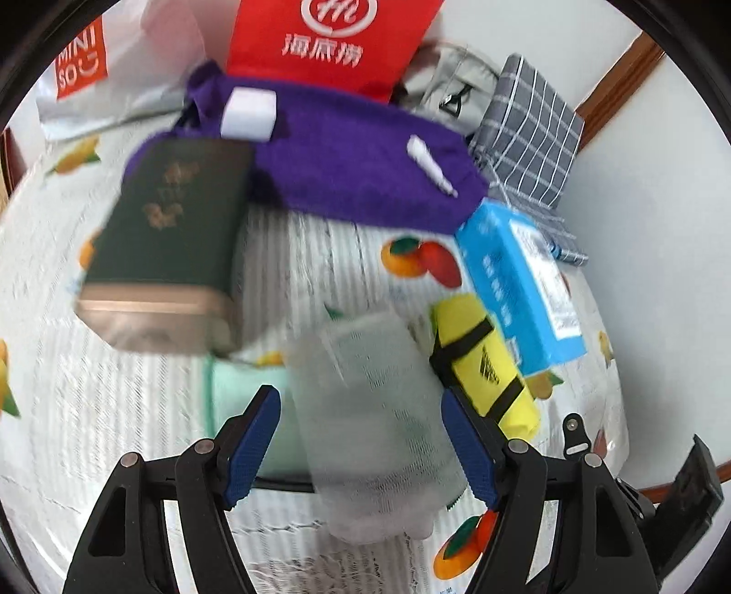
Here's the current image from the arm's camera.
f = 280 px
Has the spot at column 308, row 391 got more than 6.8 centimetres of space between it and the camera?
yes
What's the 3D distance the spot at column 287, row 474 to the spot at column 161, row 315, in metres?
It comes to 0.089 metres.
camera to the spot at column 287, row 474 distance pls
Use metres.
Roughly 0.113 metres from the viewpoint.
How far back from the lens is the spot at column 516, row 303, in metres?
The spot at column 516, row 303 sits about 0.201 metres away.
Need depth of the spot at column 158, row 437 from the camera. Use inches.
It's roughly 4.4 inches from the lens.
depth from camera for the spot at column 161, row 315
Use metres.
The depth is 0.094 metres.
